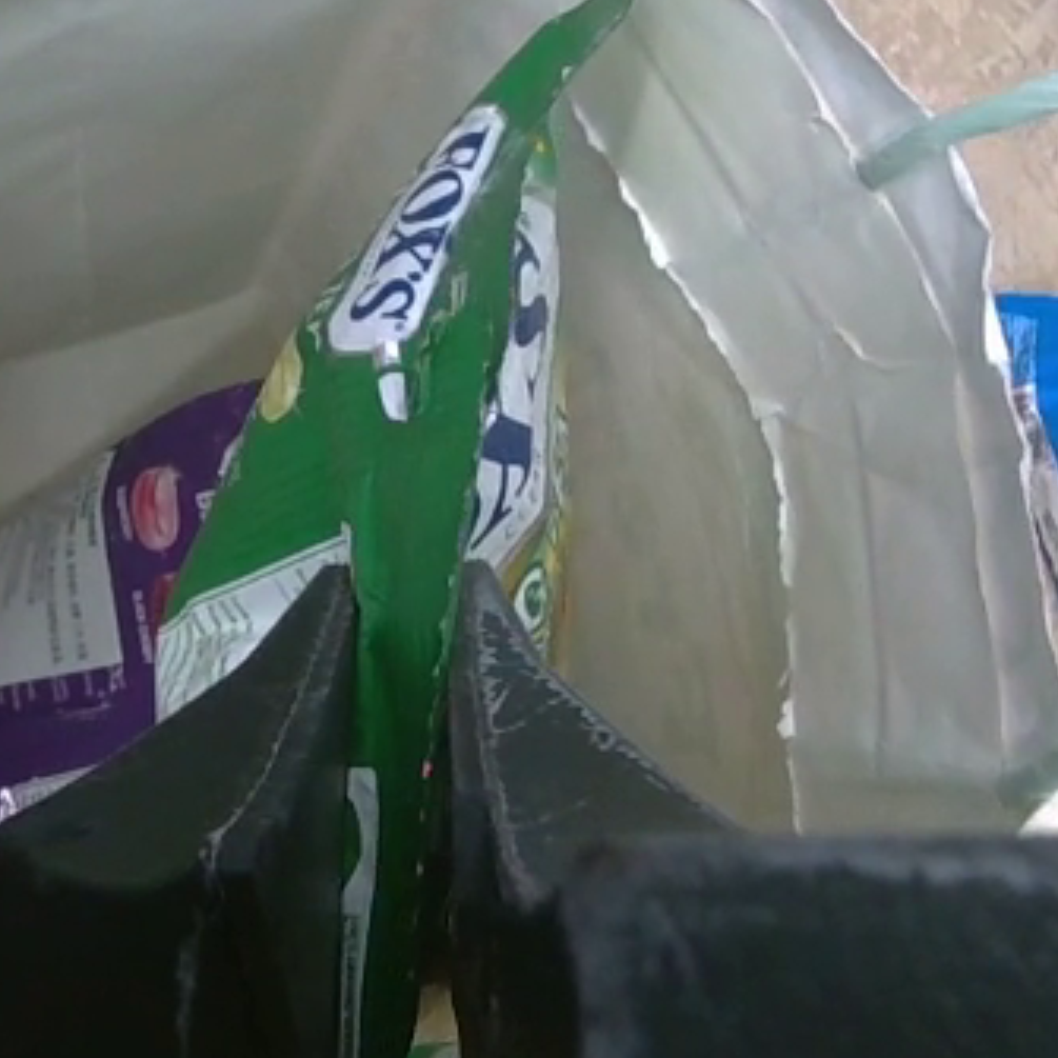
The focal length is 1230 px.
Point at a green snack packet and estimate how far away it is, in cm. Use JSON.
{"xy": [355, 468], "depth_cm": 13.2}
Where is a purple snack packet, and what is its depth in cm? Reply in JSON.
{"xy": [33, 623], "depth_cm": 26.9}
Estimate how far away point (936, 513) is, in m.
0.164
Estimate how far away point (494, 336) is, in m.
0.144
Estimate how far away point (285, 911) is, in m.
0.080
